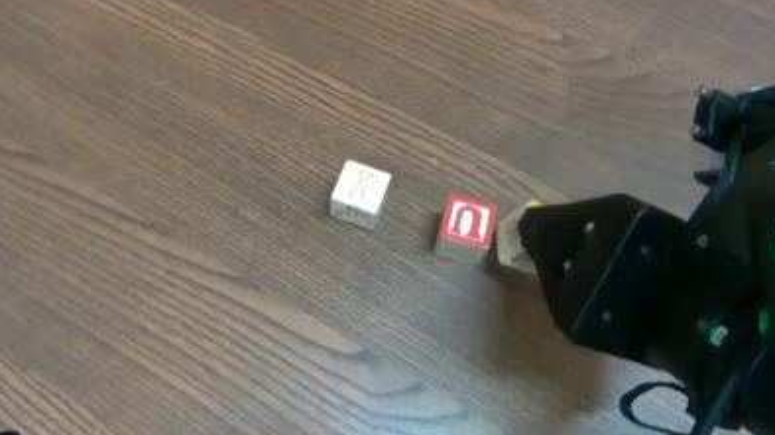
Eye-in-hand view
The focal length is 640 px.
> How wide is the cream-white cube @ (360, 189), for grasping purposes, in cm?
about 2.9 centimeters
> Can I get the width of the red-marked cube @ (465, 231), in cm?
about 3.0 centimeters
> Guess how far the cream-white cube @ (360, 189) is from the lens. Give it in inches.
about 15.7 inches
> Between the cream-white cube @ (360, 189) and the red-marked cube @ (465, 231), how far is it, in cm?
about 6.8 centimeters
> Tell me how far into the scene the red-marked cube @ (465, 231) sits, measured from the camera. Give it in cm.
about 38.5 centimeters
